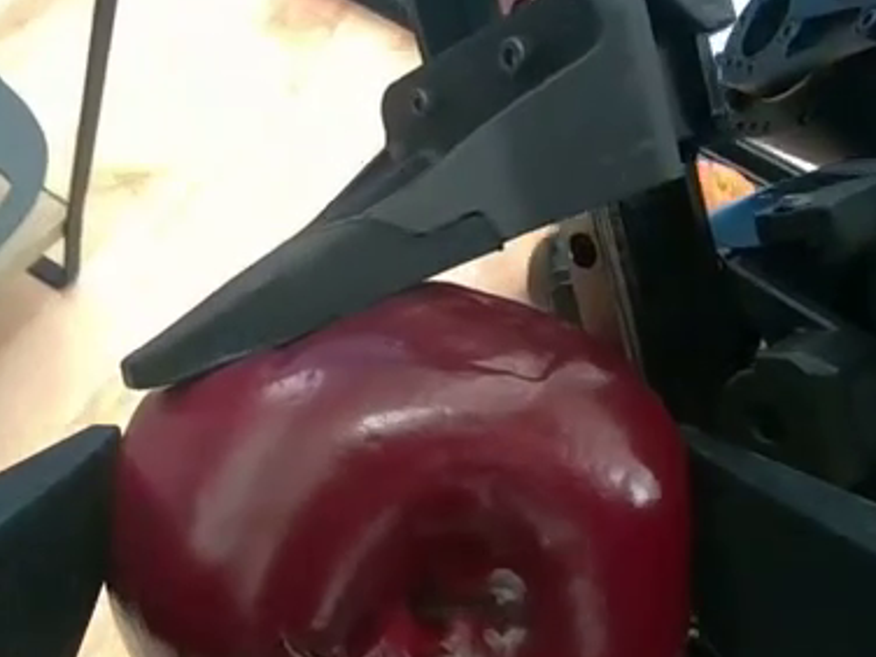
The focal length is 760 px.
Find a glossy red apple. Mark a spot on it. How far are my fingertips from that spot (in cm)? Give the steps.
Where the fingertips would meet: at (401, 462), depth ≈ 11.0 cm
Glossy red apple: at (411, 520), depth ≈ 8.2 cm
Ahead = object depth - fingertip depth = 8.2 - 11.0 = -2.8 cm
Right of the fingertips ≈ -0.1 cm
Down from the fingertips ≈ 0.2 cm
Total distance = √(ahead² + right² + down²) = √((-2.8)² + (-0.1)² + 0.2²) = 2.8 cm
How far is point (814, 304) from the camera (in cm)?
11.4
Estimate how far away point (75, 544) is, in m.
0.088
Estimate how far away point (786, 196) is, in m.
0.117
